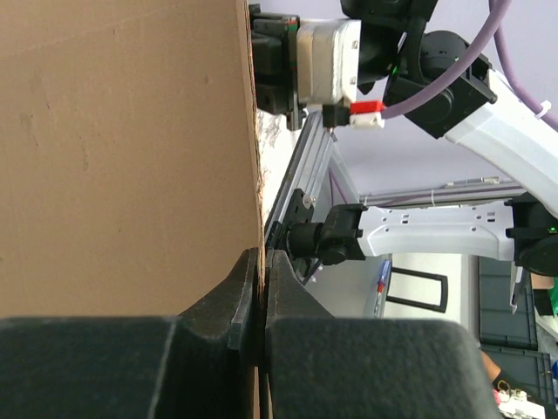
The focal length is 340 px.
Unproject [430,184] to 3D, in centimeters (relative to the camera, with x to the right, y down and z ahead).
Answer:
(36.3, -7.1, 83.2)

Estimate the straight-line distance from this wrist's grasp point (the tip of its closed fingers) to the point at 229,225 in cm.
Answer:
2.4

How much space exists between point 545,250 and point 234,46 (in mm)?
403

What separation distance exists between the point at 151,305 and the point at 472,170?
78.3 cm

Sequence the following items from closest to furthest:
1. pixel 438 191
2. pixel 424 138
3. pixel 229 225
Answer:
pixel 229 225, pixel 424 138, pixel 438 191

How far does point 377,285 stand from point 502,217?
599 mm

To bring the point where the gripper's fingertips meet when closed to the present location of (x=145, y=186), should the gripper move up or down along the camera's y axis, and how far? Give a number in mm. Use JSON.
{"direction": "up", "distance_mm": 32}

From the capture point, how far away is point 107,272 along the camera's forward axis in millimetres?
169

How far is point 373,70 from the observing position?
30.5 centimetres

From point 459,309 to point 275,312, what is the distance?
2460mm

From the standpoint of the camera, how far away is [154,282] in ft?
0.54

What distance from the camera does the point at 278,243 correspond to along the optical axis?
1.915 feet

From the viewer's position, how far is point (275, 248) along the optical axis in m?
0.58

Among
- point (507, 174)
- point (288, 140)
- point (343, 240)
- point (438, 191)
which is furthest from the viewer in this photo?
point (438, 191)

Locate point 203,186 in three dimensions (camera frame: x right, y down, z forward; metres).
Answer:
(-0.037, -0.013, 0.160)

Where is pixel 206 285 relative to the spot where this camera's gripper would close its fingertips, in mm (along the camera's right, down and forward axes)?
(-29, 15, 13)

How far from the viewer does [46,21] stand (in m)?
0.17

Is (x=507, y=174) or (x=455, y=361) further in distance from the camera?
(x=507, y=174)

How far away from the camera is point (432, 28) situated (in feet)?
1.81

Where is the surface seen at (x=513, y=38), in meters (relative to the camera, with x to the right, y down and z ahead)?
(0.356, -0.268, 0.518)

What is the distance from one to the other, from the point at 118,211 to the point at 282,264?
0.10 m

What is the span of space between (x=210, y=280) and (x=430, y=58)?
25.5 cm

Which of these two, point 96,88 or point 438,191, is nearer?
point 96,88

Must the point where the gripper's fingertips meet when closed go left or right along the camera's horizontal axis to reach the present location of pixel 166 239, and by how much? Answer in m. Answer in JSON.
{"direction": "left", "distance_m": 0.049}

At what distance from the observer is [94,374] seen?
31 mm

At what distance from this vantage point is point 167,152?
0.534 ft

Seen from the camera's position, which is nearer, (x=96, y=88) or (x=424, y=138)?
(x=96, y=88)
